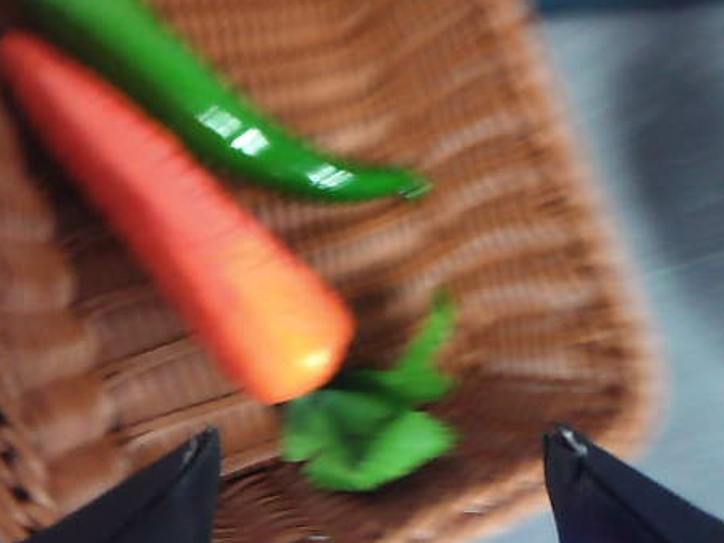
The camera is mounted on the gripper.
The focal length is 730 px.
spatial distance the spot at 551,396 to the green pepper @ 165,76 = 16 cm.
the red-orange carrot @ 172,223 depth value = 22 cm.
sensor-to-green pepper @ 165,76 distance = 24 cm.
